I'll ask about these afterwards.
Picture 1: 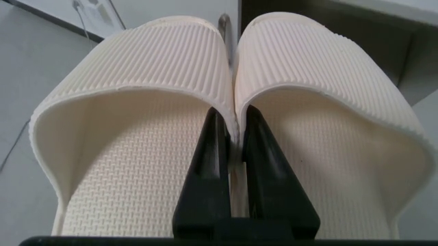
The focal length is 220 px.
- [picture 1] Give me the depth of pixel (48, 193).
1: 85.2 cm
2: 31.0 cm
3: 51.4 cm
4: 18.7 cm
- 1: 85.2 cm
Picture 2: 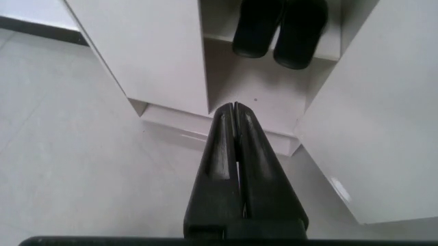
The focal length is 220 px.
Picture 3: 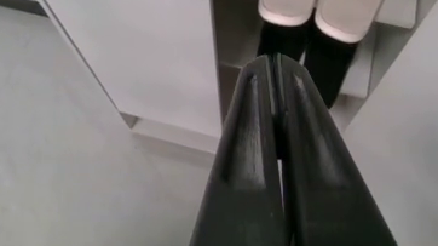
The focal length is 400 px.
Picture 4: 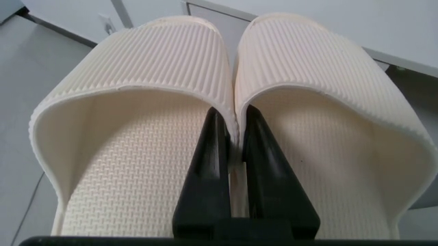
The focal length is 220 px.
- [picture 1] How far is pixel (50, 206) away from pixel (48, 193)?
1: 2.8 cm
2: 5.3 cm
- 2: 5.3 cm
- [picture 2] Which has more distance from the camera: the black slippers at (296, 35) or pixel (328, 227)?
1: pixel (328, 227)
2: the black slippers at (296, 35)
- 1: pixel (328, 227)
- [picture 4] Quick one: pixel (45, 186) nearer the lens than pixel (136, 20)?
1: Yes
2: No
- 2: No
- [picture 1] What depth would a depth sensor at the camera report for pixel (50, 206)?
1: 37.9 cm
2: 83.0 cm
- 2: 83.0 cm
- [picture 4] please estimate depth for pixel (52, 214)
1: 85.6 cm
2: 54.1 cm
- 1: 85.6 cm
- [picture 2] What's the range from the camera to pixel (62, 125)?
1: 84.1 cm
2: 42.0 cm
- 1: 84.1 cm
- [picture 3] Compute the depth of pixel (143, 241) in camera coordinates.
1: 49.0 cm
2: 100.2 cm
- 2: 100.2 cm
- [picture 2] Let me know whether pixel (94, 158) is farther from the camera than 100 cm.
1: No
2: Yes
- 1: No
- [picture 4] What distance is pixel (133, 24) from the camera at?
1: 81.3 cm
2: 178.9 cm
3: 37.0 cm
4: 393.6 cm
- 1: 81.3 cm
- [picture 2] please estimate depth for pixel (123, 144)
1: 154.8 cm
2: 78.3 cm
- 2: 78.3 cm
